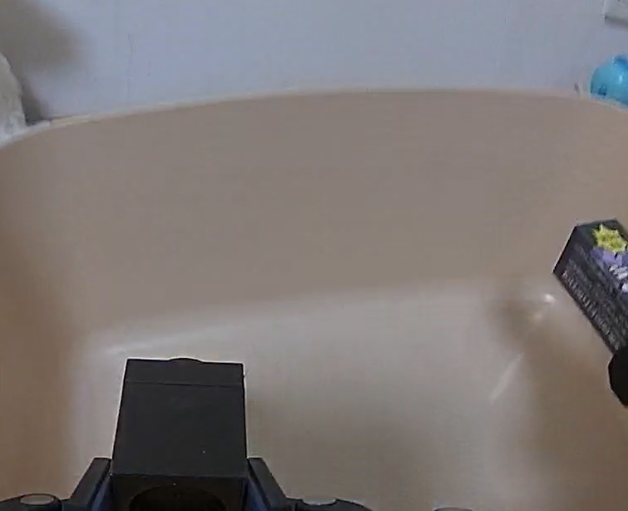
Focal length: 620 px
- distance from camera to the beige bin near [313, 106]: 0.24 m
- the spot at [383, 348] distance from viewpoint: 0.29 m
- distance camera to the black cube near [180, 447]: 0.13 m
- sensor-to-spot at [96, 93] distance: 0.45 m
